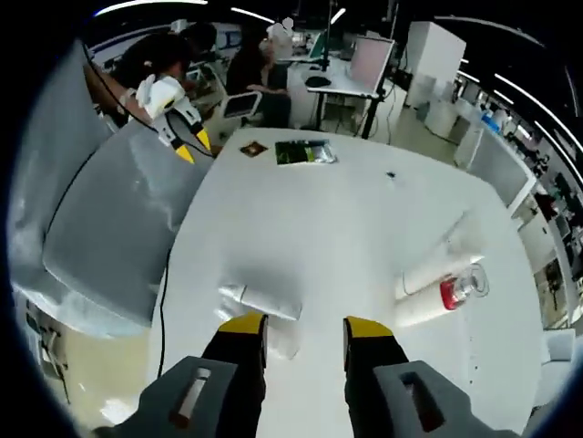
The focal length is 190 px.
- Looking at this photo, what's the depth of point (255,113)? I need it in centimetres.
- ~154.5 centimetres
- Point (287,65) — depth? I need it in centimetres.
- ~130.1 centimetres
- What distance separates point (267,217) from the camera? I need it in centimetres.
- ~35.3 centimetres
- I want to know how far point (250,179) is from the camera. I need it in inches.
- ~16.0 inches
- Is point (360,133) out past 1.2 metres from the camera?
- Yes
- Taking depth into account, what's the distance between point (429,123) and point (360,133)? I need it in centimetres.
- ~204.5 centimetres
